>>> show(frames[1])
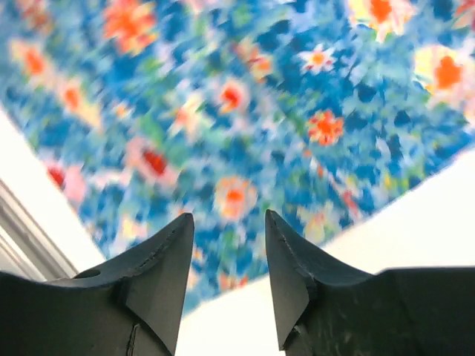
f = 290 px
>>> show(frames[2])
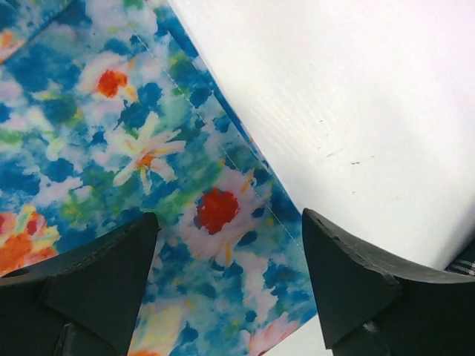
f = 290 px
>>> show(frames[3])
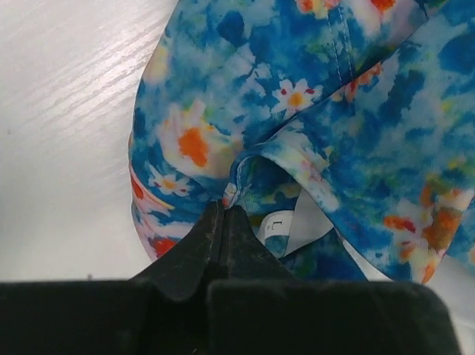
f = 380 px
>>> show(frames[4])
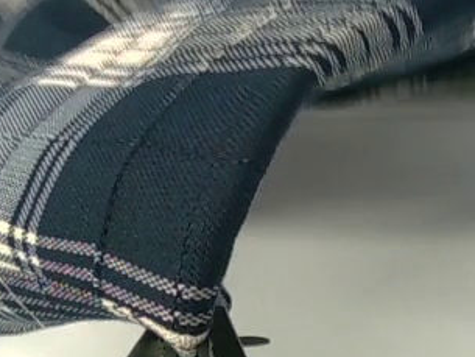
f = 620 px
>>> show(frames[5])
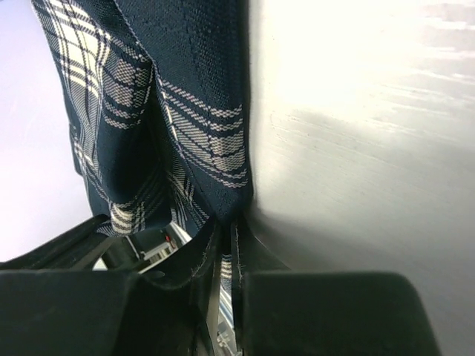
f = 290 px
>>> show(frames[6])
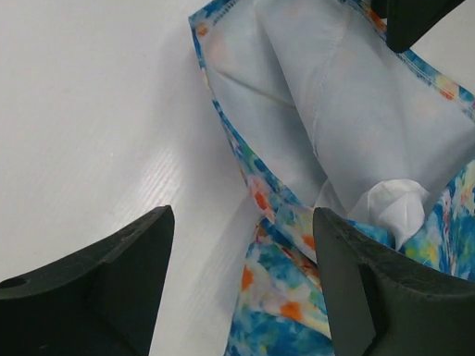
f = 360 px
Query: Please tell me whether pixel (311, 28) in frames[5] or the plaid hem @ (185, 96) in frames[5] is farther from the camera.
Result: The plaid hem @ (185, 96) in frames[5]
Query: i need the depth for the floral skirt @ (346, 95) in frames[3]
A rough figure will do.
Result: 169 mm
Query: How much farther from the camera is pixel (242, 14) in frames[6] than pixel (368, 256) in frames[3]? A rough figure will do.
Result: 94 mm
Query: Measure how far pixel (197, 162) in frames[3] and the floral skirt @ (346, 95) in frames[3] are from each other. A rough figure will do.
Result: 74 mm
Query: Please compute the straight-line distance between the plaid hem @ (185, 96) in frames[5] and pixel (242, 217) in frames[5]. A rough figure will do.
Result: 57 mm
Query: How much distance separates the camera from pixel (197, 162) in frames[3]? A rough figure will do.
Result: 176 mm
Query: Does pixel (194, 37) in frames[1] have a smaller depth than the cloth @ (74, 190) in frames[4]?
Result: No
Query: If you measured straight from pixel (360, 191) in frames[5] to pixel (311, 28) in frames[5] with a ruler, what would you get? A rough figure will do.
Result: 41 mm
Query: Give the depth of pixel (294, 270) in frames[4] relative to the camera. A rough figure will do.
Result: 489 mm
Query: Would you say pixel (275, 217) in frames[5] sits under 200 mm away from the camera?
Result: Yes
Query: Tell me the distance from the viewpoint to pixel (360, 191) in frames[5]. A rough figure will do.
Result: 74 mm
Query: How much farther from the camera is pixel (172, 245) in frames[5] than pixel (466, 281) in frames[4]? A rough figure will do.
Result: 142 mm
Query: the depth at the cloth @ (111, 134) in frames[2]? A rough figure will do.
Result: 136 mm
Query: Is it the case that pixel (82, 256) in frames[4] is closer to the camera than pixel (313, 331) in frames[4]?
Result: Yes
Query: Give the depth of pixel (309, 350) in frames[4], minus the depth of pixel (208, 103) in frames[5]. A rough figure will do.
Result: 358 mm
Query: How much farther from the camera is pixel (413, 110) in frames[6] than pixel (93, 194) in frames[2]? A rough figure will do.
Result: 108 mm
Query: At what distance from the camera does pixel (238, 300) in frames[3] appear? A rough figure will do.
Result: 33 mm
